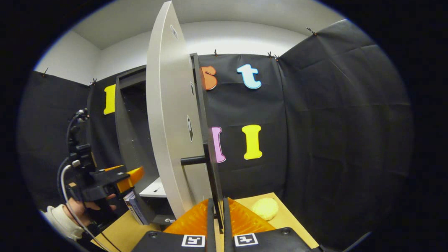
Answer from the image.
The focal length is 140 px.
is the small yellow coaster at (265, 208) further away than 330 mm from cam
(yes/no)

Yes

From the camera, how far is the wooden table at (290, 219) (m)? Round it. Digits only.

0.48

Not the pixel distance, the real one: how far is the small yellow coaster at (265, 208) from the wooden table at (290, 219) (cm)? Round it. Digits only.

16

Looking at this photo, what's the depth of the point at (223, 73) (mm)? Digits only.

1259

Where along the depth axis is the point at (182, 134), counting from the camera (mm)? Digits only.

185

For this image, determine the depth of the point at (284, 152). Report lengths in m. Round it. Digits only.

1.17

